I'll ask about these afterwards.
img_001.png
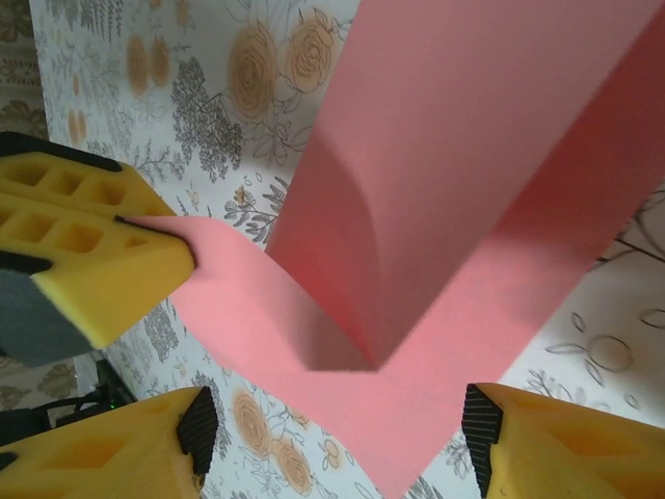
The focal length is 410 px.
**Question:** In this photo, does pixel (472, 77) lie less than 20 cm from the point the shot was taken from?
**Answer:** yes

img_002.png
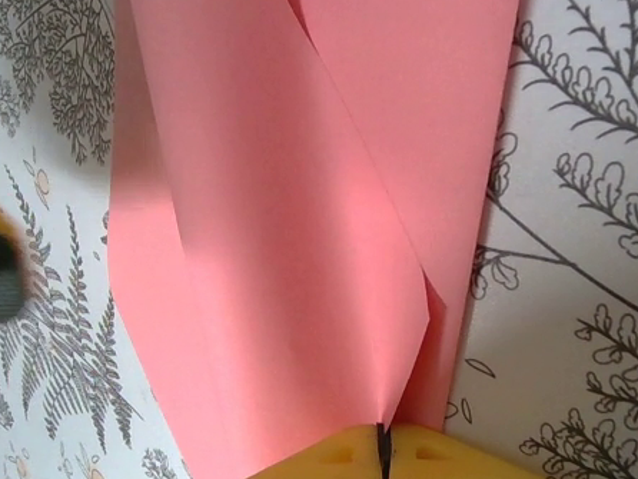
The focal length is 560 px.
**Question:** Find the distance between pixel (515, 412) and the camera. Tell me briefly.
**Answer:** About 7.7 cm from the camera.

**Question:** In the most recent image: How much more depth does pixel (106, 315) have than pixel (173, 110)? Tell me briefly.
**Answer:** Around 5.8 cm, I think.

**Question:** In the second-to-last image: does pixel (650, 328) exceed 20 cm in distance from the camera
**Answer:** no

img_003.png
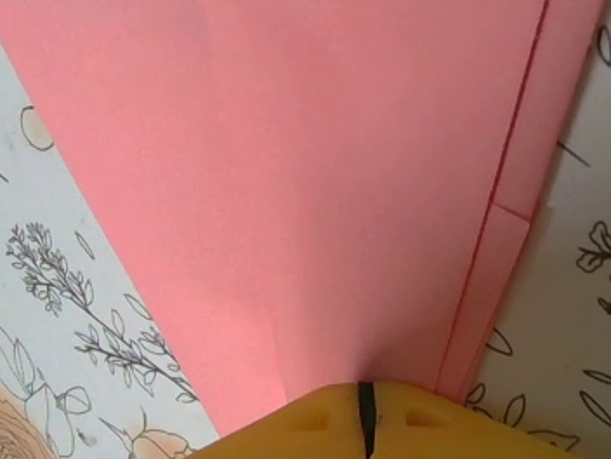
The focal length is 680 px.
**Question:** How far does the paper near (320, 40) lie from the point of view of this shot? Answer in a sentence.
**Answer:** The paper near (320, 40) sits about 7.7 cm away.

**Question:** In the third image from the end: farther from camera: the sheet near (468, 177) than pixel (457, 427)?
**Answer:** no

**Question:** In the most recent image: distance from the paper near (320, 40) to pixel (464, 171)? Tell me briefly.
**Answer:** About 2.2 cm.

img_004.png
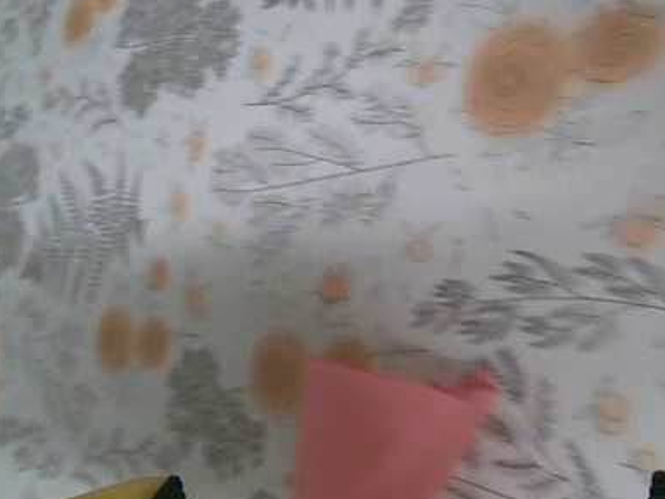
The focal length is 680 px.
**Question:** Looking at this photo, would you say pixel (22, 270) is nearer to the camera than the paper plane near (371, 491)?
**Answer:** no

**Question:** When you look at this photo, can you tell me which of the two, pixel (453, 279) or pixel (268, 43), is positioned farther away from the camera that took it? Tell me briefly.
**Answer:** pixel (268, 43)

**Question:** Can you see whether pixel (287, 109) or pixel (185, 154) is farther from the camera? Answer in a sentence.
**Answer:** Pixel (185, 154) lies farther out.

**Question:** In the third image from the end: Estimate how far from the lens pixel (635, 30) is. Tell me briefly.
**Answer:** 5.7 cm, roughly.

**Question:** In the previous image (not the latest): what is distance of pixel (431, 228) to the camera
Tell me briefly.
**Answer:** Roughly 7.9 cm.

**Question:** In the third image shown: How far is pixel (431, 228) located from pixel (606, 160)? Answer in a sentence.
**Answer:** I get 2.1 cm.

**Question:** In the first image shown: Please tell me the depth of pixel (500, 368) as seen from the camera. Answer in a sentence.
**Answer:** I'd say 11.9 cm.

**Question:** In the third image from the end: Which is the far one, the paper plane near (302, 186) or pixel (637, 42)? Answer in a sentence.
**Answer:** The farther one is the paper plane near (302, 186).

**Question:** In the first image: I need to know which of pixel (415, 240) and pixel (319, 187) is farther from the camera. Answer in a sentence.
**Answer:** It would be pixel (319, 187).

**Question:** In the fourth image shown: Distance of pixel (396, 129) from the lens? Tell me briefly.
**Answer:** 29.4 cm, roughly.

